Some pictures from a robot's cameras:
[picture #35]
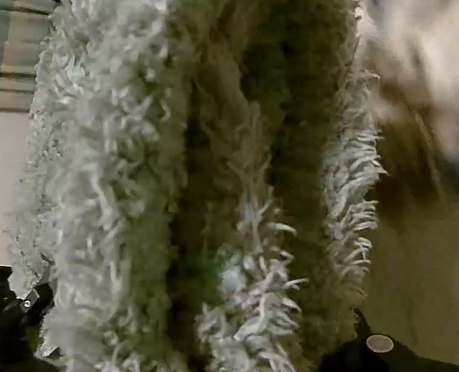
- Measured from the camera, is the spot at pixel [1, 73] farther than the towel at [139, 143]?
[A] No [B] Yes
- [B]
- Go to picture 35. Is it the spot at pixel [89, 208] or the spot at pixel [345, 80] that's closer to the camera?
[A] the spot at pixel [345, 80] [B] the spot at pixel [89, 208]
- [B]
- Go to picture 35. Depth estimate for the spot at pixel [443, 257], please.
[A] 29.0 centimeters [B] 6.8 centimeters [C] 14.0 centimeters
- [C]
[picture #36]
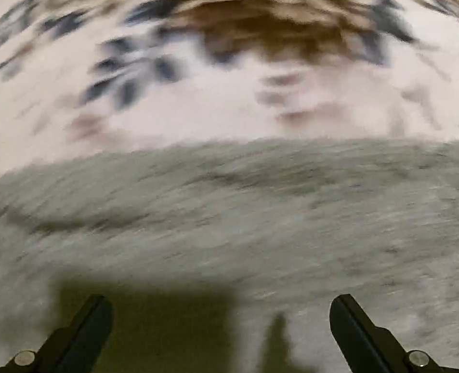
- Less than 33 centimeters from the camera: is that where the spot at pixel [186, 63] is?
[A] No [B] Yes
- [B]
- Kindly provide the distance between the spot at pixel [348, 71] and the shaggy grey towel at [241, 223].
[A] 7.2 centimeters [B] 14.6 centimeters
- [B]
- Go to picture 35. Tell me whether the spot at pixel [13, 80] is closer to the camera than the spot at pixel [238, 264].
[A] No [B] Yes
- [A]
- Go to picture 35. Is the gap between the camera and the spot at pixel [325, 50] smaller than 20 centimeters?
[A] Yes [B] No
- [A]
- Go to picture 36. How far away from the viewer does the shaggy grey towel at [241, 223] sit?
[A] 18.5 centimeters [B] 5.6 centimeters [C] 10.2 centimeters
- [A]
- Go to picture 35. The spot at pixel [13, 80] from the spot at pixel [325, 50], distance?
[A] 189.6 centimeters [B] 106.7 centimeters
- [A]
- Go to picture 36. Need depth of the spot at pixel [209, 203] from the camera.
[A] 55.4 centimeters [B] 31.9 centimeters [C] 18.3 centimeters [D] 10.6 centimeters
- [C]
